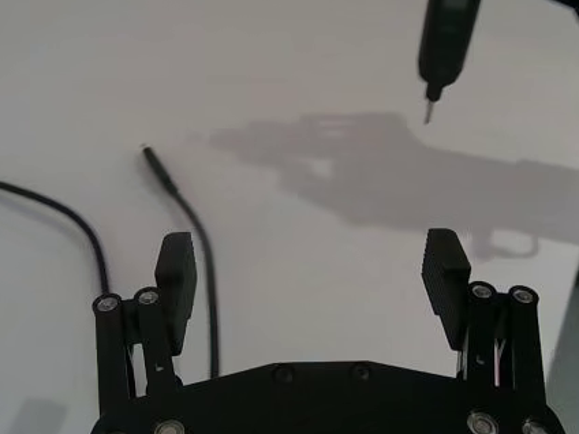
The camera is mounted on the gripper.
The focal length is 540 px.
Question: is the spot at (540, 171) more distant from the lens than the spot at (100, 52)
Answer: no

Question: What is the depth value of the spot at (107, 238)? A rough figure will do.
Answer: 12 inches

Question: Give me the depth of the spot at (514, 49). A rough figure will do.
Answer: 16 inches

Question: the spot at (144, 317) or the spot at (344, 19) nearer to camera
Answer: the spot at (144, 317)

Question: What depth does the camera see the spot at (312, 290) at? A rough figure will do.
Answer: 11 inches

